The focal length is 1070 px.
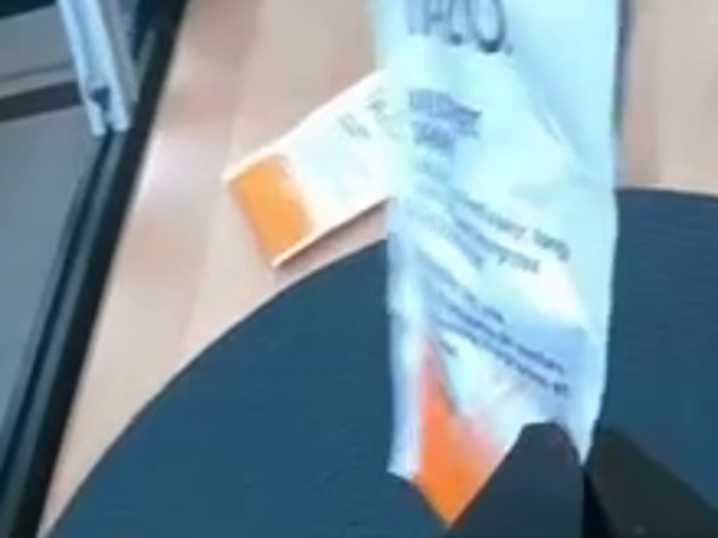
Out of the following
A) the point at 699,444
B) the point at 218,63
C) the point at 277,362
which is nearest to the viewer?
the point at 699,444

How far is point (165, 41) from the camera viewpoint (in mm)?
546

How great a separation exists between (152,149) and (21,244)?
1.449m

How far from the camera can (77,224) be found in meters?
0.486

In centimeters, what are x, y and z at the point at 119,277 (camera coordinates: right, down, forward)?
(-10.0, 0.4, 46.4)

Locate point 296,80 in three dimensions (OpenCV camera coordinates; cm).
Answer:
(-2.6, -8.4, 48.9)

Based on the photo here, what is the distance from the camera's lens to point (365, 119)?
1.492 ft

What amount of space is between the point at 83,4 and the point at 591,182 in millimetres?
446

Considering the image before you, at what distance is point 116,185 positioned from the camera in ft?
1.619

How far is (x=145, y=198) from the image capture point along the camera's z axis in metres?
0.485

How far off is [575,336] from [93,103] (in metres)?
0.443

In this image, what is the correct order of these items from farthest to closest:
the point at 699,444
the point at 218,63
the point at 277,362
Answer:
the point at 218,63
the point at 277,362
the point at 699,444

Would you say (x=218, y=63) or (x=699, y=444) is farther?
(x=218, y=63)

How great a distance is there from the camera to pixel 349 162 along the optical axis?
44.5 cm

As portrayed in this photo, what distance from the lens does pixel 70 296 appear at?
461 millimetres

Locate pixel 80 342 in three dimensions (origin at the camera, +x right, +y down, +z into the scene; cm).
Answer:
(-11.3, 3.1, 45.1)

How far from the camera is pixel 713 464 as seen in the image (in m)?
0.305

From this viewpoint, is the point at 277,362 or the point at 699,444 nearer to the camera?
the point at 699,444

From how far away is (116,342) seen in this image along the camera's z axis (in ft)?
1.448

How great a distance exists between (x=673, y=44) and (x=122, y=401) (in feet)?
0.836

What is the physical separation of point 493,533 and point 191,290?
1.208 feet

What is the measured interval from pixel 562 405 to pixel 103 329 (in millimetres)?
363
